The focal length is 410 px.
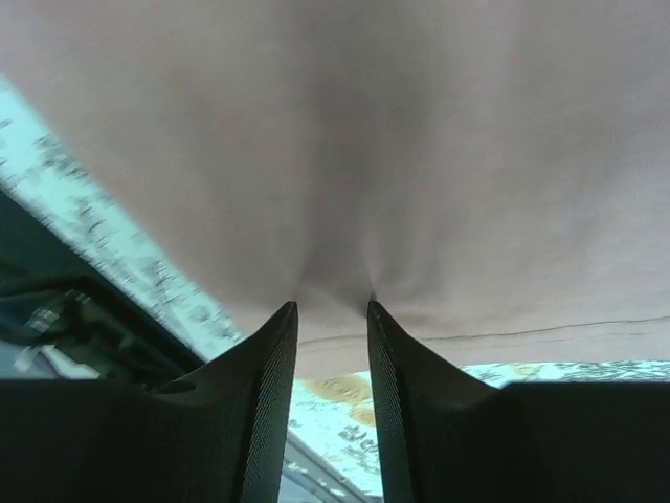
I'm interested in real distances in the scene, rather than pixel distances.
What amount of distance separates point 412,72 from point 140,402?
8.1 cm

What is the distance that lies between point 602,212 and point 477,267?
37mm

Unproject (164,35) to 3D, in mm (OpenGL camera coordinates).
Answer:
(-38, 50, -92)

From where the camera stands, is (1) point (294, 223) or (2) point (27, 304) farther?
(2) point (27, 304)

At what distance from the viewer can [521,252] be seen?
0.398ft

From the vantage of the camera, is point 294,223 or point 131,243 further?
point 131,243

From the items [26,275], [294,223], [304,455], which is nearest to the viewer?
[294,223]

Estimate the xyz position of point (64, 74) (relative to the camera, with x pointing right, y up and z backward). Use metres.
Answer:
(-0.069, 0.046, -0.104)

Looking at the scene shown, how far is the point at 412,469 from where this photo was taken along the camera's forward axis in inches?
2.51

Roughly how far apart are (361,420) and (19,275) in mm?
192

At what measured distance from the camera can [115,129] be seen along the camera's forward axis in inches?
4.49

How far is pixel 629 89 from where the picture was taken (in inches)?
3.25

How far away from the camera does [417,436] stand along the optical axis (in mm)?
60

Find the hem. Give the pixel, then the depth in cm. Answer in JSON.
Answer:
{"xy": [335, 357], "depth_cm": 18.8}

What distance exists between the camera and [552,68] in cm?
8.2

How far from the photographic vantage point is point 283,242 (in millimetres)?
137

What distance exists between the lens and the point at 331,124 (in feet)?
0.33

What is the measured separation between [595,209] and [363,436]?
21.3 centimetres
